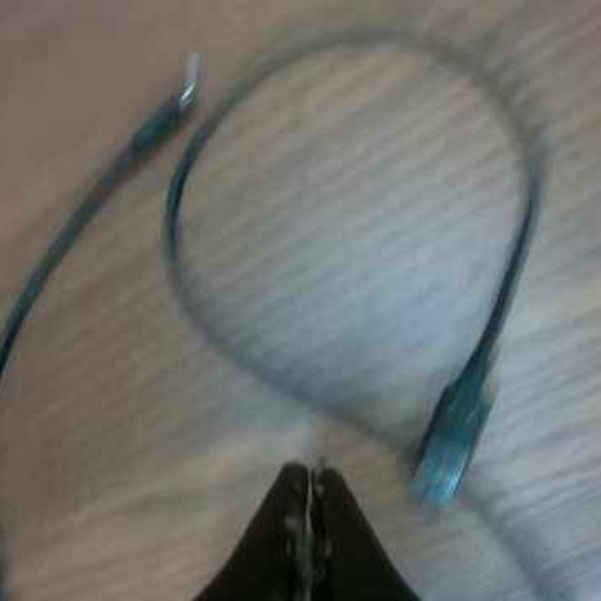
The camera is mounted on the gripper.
(1) Please estimate the real-world length of the small connector at x=461, y=411, taking its longest visible dimension. In mm, please.
Solution: 45
(2) For my lab report, what is the width of the small connector at x=461, y=411 in mm?
Solution: 16
(3) What is the depth value of the small connector at x=461, y=411 in mm?
Solution: 173
